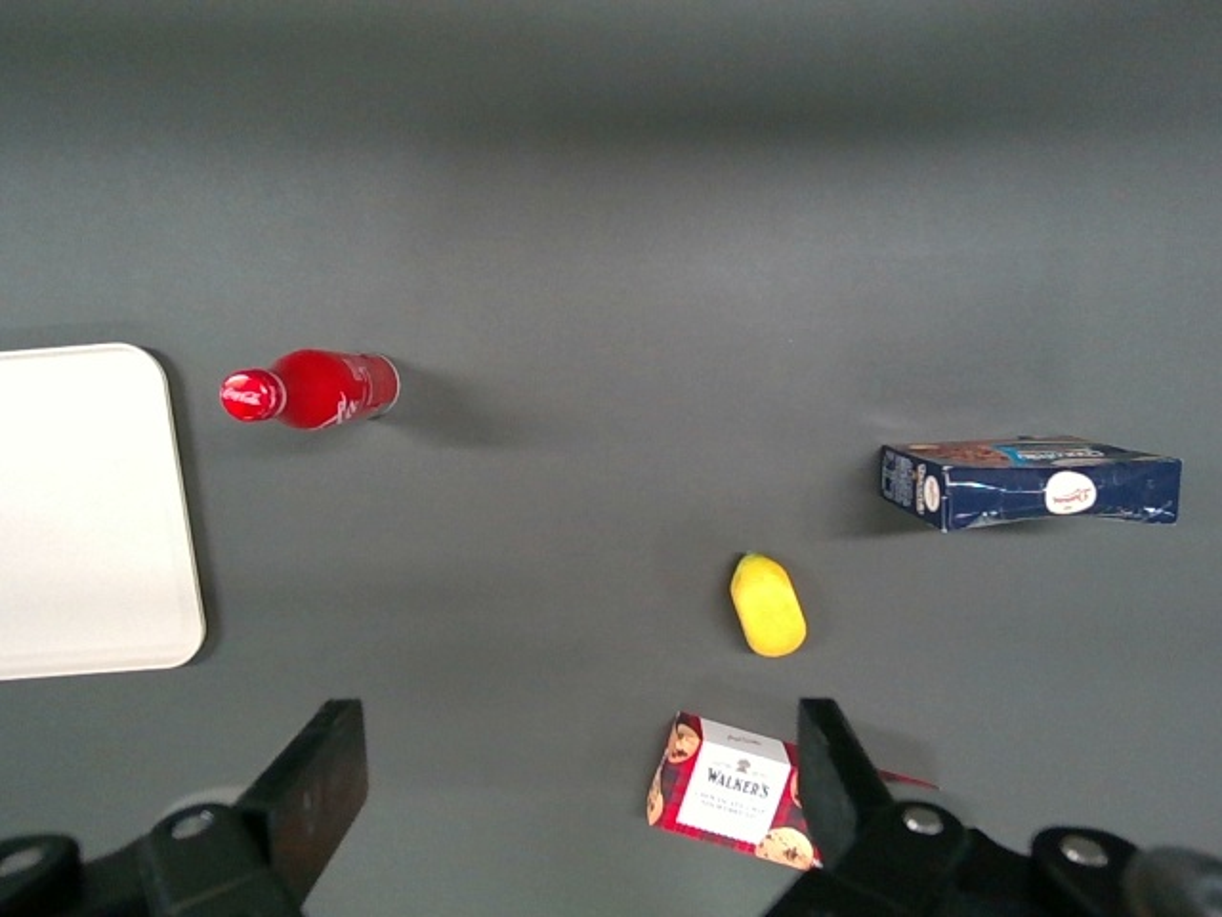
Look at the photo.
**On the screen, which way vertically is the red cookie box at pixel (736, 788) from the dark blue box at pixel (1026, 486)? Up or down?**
down

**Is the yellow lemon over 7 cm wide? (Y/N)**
N

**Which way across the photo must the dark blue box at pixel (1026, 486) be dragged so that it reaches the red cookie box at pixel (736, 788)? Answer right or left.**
left

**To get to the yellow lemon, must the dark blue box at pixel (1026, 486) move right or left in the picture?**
left

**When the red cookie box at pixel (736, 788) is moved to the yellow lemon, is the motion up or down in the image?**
up

